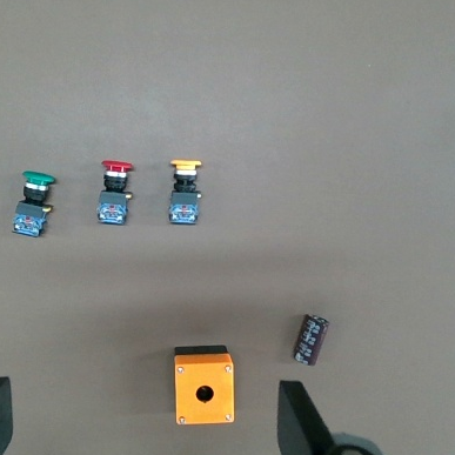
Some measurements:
[request] The gripper tips — how far from the orange box near (x=203, y=368)?
[reply] 41 cm.
